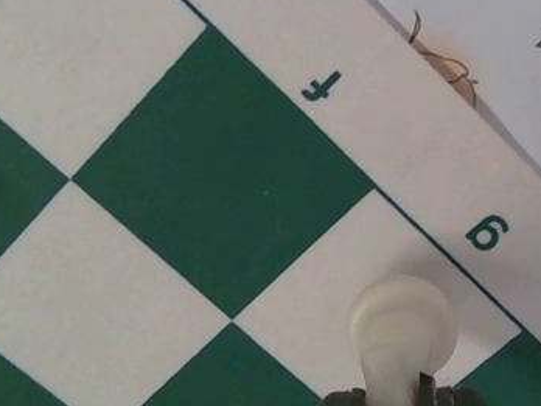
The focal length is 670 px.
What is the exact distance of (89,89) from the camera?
0.379 feet

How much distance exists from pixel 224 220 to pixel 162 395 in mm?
38

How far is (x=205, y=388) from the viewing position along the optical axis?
13.0 centimetres

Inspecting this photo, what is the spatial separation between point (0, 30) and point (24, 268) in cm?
4.2

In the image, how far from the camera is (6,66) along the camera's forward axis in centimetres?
11.7

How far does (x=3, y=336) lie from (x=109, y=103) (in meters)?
0.051

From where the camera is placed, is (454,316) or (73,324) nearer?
(454,316)

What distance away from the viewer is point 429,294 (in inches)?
4.14

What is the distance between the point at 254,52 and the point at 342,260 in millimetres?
38

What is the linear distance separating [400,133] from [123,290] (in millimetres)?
57

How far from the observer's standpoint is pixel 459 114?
0.341 feet

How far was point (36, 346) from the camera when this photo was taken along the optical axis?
13.4cm

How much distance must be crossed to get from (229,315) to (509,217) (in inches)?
2.07

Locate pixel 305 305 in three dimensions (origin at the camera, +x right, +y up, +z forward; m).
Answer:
(0.007, -0.018, 0.120)

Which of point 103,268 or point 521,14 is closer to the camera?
point 521,14

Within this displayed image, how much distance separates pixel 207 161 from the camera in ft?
0.379

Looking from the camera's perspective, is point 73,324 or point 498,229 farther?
point 73,324

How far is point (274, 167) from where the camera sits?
113 mm

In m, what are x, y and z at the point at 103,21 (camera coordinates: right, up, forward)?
(-0.026, 0.029, 0.112)

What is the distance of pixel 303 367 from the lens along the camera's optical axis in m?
0.124

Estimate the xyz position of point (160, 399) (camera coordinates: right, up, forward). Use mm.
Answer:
(-20, -37, 132)
